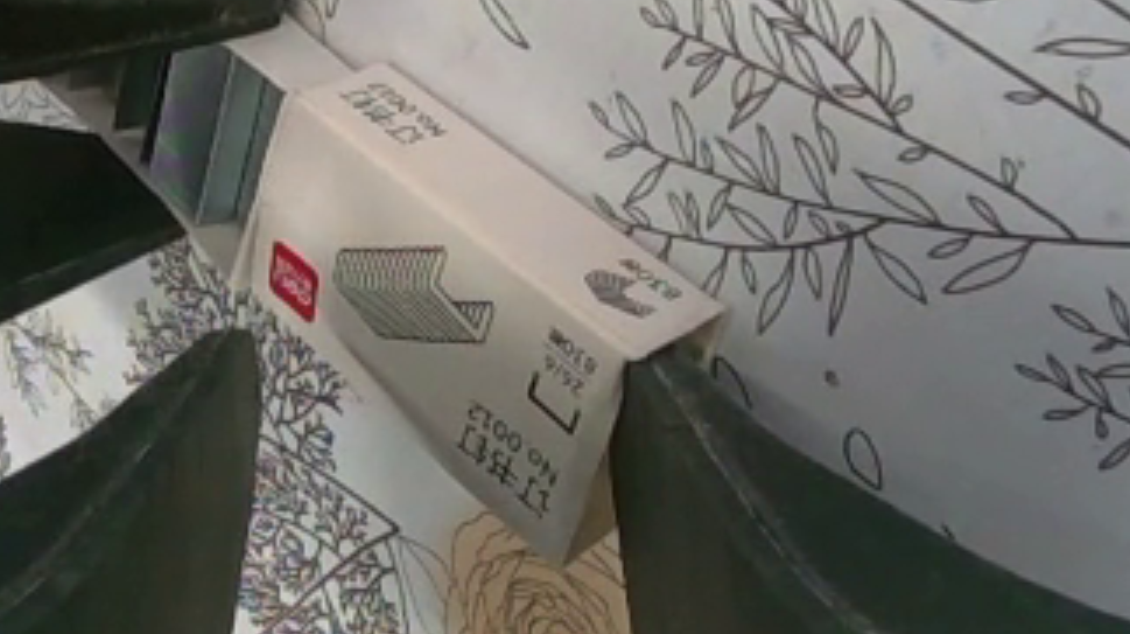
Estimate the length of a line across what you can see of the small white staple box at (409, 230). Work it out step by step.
Actual size: about 3.2 cm
Endpoints: (313, 339), (489, 140)
Apparent size = sqrt((489 - 313)^2 + (339 - 140)^2) = 266 px
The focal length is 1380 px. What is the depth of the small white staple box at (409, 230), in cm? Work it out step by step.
Distance from the camera = focal length * actual size / apparent size = 1380 * 3.2 / 266 = 16.6 cm
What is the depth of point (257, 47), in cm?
17.3
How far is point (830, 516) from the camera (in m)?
0.092
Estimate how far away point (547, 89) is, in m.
0.154
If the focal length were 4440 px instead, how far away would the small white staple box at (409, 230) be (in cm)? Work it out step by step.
Distance from the camera = focal length * actual size / apparent size = 4440 * 3.2 / 266 = 53.4 cm
